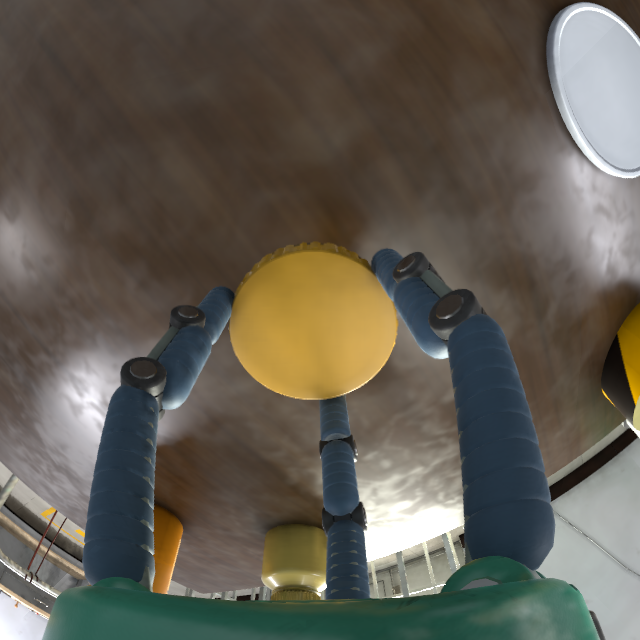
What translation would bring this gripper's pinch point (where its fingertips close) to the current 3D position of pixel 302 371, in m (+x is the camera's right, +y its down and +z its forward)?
(-0.006, 0.021, 0.007)

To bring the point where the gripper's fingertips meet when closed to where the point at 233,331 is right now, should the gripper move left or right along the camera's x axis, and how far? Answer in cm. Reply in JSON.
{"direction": "left", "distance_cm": 4.0}

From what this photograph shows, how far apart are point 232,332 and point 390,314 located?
3.10 inches

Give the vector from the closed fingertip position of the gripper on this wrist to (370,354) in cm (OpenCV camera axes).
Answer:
(2.9, 1.1, 0.3)

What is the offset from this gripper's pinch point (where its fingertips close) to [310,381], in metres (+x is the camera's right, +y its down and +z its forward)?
(-0.002, 0.026, 0.010)

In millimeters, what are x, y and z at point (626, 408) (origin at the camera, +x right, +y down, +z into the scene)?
(308, 89, 226)

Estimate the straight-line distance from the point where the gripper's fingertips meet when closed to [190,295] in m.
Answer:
0.103

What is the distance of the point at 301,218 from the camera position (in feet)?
0.650

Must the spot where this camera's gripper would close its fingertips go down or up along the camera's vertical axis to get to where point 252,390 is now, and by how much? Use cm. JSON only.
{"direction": "down", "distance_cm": 4.9}

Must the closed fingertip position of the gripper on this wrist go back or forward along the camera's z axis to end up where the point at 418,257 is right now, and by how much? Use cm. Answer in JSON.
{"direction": "back", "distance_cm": 4.9}

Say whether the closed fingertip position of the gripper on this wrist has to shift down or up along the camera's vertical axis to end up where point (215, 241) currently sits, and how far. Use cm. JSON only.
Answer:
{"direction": "up", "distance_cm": 5.7}

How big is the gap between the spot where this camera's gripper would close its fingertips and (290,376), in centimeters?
2.8

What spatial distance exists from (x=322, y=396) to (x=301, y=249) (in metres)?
0.082

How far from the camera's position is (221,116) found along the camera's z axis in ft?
0.551

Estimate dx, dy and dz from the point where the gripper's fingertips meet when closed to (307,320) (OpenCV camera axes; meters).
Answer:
(-0.003, -0.006, -0.006)

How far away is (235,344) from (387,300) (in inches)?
3.11

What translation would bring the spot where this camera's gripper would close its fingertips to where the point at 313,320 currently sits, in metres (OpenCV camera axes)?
(0.000, -0.006, -0.006)

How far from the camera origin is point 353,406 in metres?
0.263

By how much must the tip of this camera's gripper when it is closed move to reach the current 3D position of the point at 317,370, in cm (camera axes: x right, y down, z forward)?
(0.2, 2.0, 0.7)

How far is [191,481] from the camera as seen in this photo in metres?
0.309
